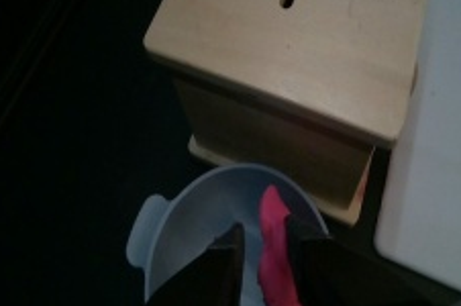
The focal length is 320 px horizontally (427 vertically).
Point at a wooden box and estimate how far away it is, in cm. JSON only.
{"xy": [288, 45], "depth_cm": 18.3}
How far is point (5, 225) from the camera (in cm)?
27.5
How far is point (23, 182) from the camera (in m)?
0.286
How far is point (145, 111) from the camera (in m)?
0.298
